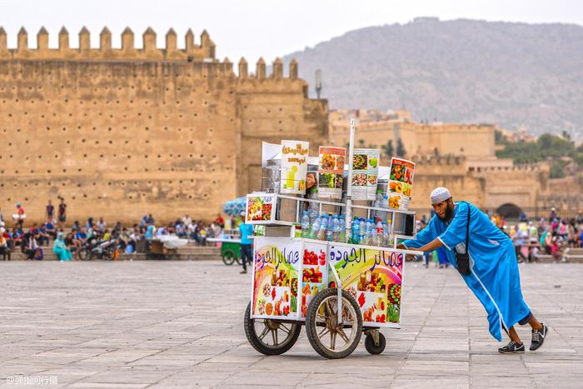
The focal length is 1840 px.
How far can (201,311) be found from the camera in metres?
18.5

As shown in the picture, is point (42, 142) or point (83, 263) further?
point (42, 142)

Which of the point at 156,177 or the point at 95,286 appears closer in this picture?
the point at 95,286

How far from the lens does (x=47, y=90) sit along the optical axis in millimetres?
68730

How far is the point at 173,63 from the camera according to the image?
68.7 meters

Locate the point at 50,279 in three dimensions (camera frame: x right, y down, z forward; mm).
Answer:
(-3754, 1323, 28698)

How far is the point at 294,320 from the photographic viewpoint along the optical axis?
12.3 m

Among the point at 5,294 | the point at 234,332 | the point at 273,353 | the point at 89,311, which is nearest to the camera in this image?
the point at 273,353

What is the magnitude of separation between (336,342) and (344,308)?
1.02 m

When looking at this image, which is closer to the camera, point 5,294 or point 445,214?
point 445,214

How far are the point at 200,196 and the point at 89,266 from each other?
3160 centimetres

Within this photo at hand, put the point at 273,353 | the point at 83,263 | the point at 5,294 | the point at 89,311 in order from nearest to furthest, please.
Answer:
the point at 273,353 < the point at 89,311 < the point at 5,294 < the point at 83,263

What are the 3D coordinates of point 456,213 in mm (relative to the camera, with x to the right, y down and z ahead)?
(1146, 133, 12775)

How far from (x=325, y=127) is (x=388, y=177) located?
56.4 meters

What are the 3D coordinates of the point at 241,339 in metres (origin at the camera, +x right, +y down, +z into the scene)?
(-0.38, 1.10, 14.03)

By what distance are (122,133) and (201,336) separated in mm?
55418

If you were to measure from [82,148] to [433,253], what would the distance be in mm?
26899

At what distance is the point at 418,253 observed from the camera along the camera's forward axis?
1268 cm

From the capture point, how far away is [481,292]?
42.2 feet

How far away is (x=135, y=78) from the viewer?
226 ft

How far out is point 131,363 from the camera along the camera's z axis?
447 inches

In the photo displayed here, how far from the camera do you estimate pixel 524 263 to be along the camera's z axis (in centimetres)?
4432

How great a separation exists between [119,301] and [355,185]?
7941 mm
